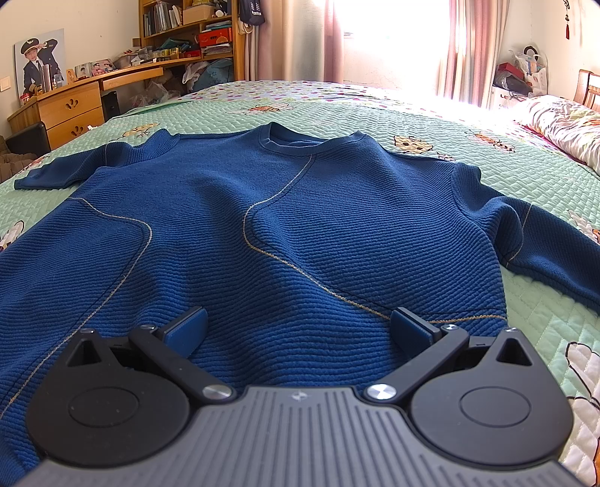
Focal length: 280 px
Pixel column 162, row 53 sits 1583 millimetres from the camera.
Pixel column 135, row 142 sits 456 millimetres from the camera.
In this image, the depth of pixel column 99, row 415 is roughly 39 millimetres.
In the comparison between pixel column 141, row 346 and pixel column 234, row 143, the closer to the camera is pixel column 141, row 346.
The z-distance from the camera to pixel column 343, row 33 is 1710 millimetres.
